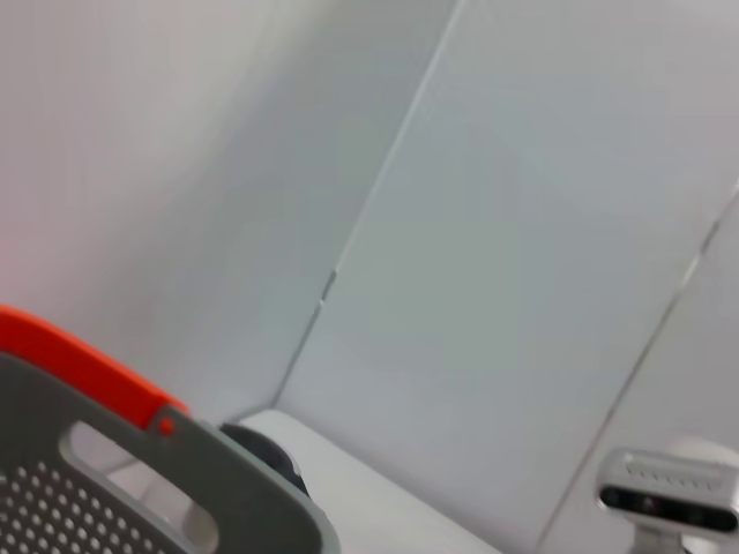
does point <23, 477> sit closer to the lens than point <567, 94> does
yes
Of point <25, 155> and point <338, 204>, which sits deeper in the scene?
Between point <25, 155> and point <338, 204>, the more distant from the lens is point <338, 204>.
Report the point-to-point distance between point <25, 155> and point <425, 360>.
The straight-line distance between point <25, 155> and point <425, 360> is 599 mm.
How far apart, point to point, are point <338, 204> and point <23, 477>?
The segment joining point <338, 204> and point <23, 477> has a length of 499 mm.
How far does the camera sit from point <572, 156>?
The camera sees point <572, 156> at a depth of 840 mm.
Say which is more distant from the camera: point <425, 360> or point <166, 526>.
Checking point <425, 360> against point <166, 526>, the farther from the camera turns out to be point <425, 360>.
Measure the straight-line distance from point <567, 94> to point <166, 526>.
Measured point to point, point <567, 94> and point <166, 526> are 666 mm apart.
